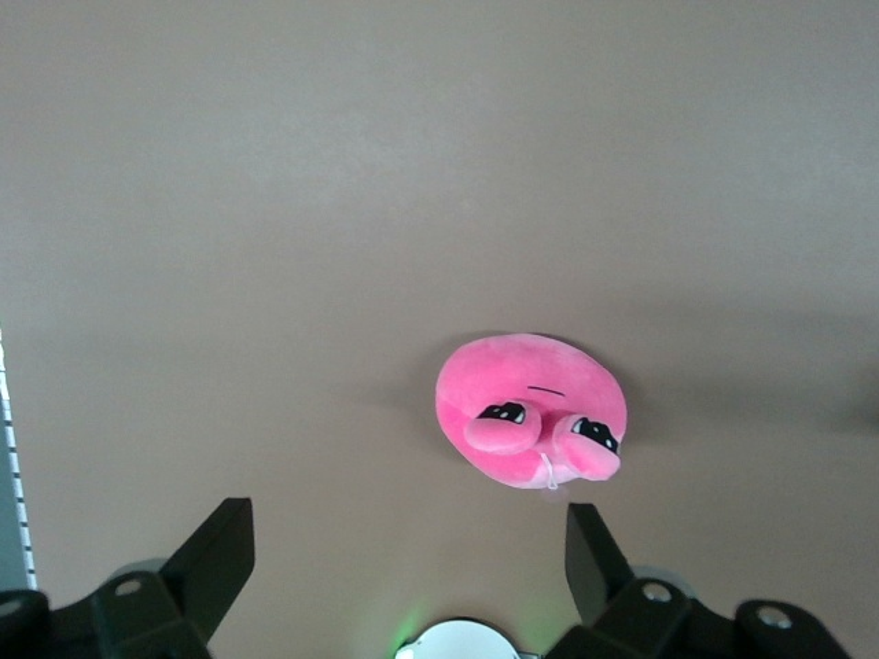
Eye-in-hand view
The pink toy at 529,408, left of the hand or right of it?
Right
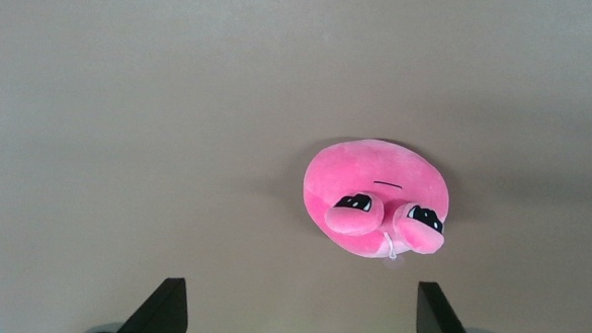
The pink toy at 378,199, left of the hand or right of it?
Right
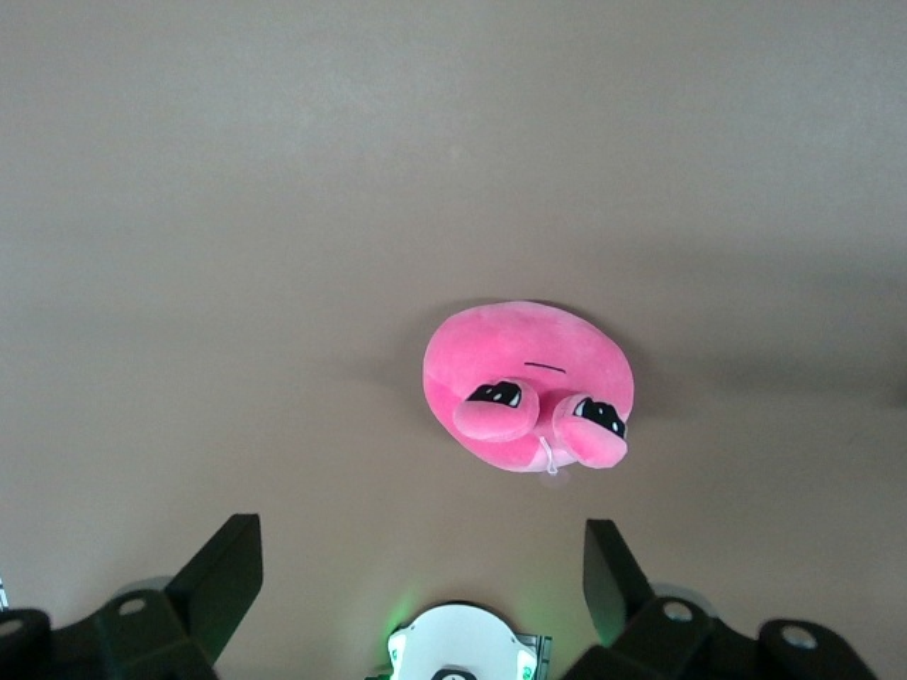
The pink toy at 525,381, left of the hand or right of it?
Right
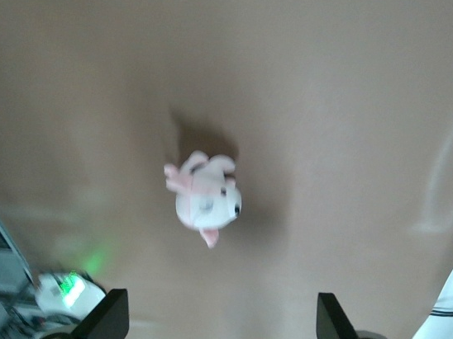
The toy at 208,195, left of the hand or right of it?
Left
